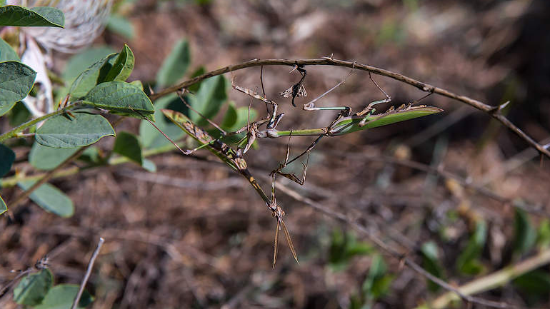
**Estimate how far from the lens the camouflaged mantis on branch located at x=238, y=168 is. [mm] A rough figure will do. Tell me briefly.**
Approximately 205 millimetres.

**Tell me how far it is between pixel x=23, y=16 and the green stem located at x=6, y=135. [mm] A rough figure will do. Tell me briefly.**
Close to 35 millimetres.

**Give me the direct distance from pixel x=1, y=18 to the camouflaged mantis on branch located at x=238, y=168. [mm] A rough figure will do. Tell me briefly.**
About 81 millimetres, straight-line.

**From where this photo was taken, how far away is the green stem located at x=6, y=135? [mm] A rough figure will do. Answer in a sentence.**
The green stem located at x=6, y=135 sits about 203 millimetres away.

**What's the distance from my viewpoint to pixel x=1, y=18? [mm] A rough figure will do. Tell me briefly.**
About 200 millimetres from the camera.

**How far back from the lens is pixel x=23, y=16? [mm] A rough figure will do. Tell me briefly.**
Approximately 197 millimetres.

